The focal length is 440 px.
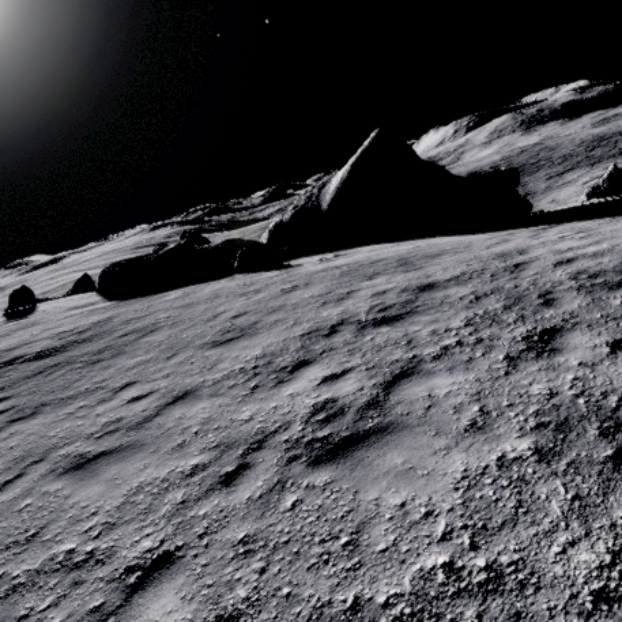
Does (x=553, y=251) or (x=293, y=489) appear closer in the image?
(x=293, y=489)

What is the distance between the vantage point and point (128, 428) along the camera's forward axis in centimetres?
759

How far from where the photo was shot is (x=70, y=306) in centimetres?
2343

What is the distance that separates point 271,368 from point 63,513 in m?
3.73

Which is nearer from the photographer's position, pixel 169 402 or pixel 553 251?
pixel 169 402

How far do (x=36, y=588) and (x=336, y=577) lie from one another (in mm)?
3232

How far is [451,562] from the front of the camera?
3.43 metres

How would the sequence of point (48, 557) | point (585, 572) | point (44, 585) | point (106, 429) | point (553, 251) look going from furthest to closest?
point (553, 251) > point (106, 429) > point (48, 557) > point (44, 585) > point (585, 572)

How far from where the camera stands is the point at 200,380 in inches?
340

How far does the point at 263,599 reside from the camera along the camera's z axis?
368 cm

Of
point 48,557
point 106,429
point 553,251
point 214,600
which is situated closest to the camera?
point 214,600

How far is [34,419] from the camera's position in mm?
9342

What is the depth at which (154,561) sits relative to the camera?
14.7ft

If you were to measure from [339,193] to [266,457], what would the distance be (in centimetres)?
2131

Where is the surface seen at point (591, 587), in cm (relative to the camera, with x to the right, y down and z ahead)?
(191, 188, 292)

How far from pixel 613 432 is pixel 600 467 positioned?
530mm

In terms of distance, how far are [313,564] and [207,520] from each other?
1.48 m

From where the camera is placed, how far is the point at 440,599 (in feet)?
10.5

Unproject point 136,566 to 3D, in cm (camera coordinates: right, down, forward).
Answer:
(-171, 253, 450)

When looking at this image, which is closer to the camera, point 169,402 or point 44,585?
point 44,585

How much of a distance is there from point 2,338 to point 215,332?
1316 cm

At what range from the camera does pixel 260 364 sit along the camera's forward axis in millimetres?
8528

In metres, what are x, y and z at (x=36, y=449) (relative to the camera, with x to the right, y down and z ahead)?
(-4.74, 2.40, 7.90)
